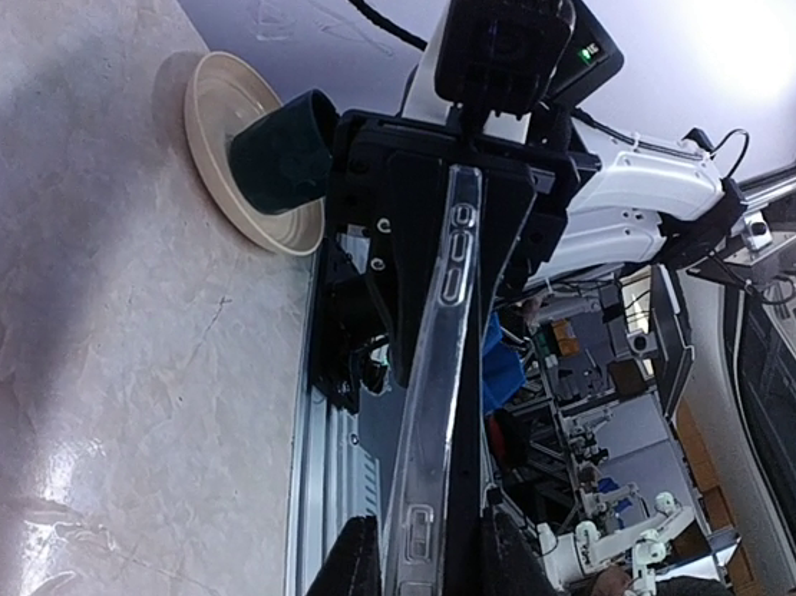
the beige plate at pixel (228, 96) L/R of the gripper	left
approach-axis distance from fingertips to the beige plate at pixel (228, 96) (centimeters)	39.2
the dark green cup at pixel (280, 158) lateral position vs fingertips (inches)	4.4 left
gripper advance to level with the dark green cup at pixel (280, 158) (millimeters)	328
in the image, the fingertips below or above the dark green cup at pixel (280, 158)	below
